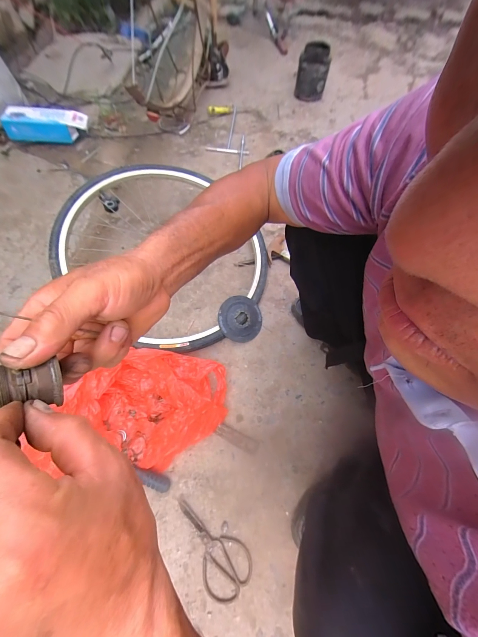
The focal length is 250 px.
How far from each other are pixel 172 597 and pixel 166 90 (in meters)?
1.681

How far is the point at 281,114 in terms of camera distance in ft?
3.909

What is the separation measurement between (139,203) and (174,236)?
30.27 inches

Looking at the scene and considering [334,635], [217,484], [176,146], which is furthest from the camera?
[176,146]

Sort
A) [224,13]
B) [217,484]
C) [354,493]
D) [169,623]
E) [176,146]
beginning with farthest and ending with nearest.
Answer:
[224,13]
[176,146]
[217,484]
[354,493]
[169,623]

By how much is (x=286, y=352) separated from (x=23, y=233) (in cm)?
87.8

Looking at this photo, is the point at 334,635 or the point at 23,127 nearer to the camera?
the point at 334,635

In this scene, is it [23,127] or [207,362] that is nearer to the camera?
[207,362]

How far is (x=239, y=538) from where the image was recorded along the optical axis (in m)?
0.531

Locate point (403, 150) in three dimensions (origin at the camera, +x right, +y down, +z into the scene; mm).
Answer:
(135, -138, 203)

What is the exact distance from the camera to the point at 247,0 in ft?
4.606

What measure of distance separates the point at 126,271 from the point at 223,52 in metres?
1.696

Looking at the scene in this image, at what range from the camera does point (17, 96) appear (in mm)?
1026

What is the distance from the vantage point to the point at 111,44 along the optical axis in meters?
1.246

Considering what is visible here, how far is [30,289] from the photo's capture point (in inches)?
28.53

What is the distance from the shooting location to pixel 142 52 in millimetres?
1291

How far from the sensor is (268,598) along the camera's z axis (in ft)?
1.620

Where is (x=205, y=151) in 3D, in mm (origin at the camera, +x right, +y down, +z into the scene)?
(-145, -726, 1078)

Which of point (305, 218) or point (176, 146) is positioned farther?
point (176, 146)

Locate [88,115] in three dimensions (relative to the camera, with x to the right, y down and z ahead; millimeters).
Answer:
(-659, -891, 1089)

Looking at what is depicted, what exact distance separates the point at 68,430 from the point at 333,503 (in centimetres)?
28.4

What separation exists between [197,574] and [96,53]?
80.82 inches

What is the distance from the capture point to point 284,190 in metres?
0.308
